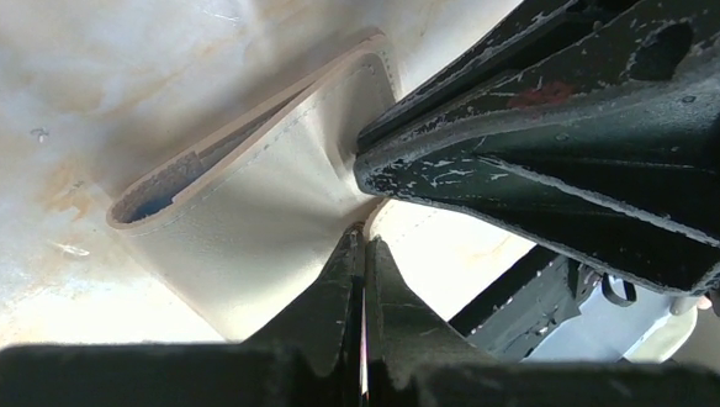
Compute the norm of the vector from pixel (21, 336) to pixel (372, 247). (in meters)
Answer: 0.088 m.
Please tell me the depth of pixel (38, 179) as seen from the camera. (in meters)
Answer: 0.108 m.
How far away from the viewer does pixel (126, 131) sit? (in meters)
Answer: 0.112 m.
